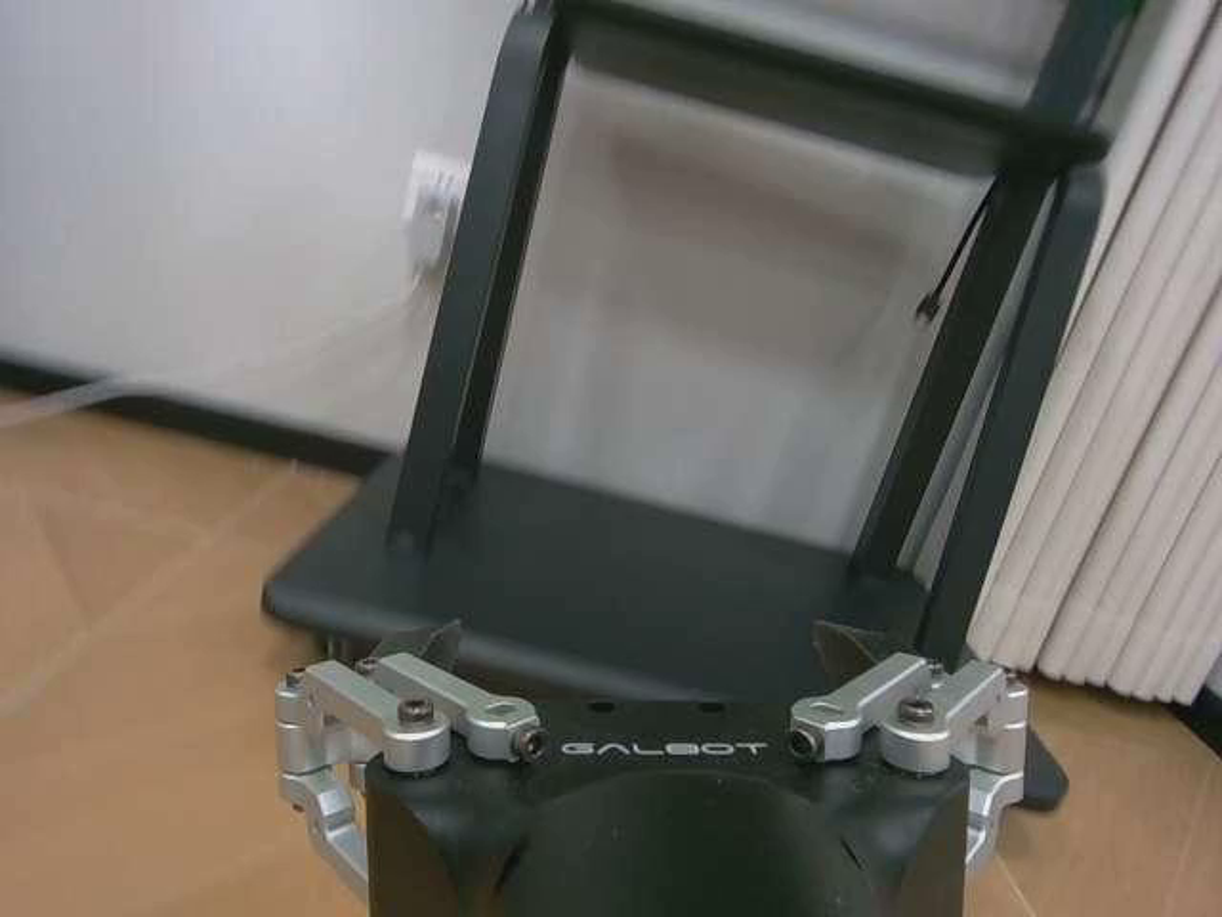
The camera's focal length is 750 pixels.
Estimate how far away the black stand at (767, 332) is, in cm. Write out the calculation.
Actual size ≈ 55.4 cm
Endpoints: (456, 235), (1036, 416)
Size in pixels = √((1036 − 456)² + (416 − 235)²) = 608 px
Distance from the camera = focal length × actual size / size in pixels = 750 × 55.4 / 608 = 68.3 cm
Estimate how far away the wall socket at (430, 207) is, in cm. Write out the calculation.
Actual size ≈ 13.8 cm
Endpoints: (415, 268), (443, 157)
Size in pixels = √((443 − 415)² + (268 − 157)²) = 114 px
Distance from the camera = focal length × actual size / size in pixels = 750 × 13.8 / 114 = 90.8 cm
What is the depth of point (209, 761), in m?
0.534
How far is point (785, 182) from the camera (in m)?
0.904
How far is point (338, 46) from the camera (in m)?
0.864
